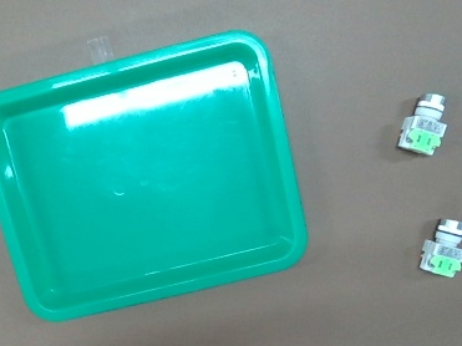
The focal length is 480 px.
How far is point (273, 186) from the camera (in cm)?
55.1
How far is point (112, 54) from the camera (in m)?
0.532
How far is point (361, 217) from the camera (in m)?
0.564
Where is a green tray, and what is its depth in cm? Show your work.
Pixel: (140, 171)
Endpoints: (113, 61), (170, 296)
Size in pixels = √((170 - 113)² + (296 - 61)²) = 242 px
Physical size ≈ 26.3 cm
Depth = focal length · physical size / size in pixels = 480 · 26.3 / 242 = 52.2 cm
